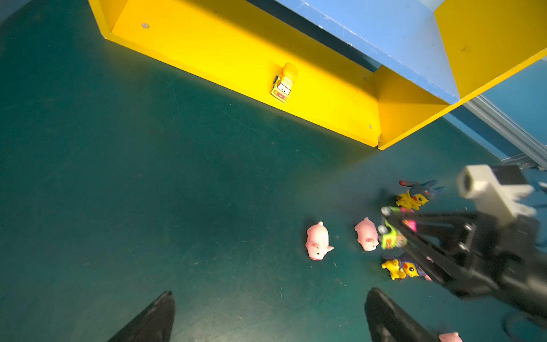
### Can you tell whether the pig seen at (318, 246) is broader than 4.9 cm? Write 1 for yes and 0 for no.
0

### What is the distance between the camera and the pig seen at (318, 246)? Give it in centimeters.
I'd estimate 25.9 cm.

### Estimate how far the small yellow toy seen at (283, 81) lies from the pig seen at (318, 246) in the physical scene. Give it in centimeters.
The distance is about 23.6 cm.

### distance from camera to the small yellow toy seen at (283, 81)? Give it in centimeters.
Its depth is about 29.8 cm.

